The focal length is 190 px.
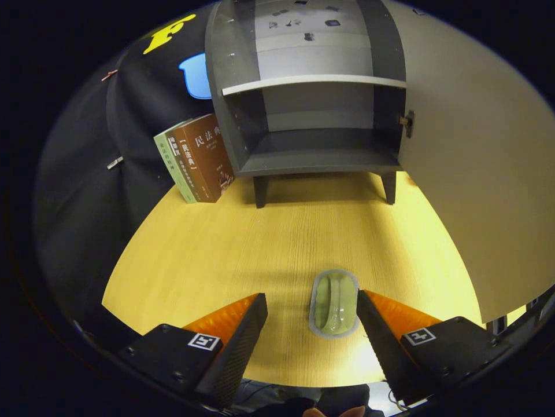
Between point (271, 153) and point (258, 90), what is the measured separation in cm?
26.6

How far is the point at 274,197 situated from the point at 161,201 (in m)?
0.455

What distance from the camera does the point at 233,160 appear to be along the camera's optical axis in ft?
1.255

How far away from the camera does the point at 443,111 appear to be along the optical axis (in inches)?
5.45

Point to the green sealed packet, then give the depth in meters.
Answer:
(333,303), 0.223 meters

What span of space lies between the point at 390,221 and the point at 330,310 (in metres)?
0.261

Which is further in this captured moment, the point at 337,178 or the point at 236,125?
the point at 337,178

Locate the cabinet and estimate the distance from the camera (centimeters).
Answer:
[306, 116], 55.8 centimeters

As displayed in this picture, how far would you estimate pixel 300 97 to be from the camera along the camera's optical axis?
20.20 inches

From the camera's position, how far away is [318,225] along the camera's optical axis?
0.396 metres

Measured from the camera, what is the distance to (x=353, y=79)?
0.226 m

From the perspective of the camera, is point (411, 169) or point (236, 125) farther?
point (236, 125)

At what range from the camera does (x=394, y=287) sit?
0.244 metres

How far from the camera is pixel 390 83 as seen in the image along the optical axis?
8.40 inches

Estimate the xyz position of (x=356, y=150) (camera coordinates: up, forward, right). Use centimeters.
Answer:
(15.8, 39.4, 17.9)

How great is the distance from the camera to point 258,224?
0.432 m

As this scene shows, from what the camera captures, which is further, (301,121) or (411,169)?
(301,121)

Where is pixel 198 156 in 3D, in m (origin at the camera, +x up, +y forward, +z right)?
(0.156, 0.452, -0.211)

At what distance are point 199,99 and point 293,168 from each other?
0.619 meters

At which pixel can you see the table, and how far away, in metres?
[196,260], 0.377 metres
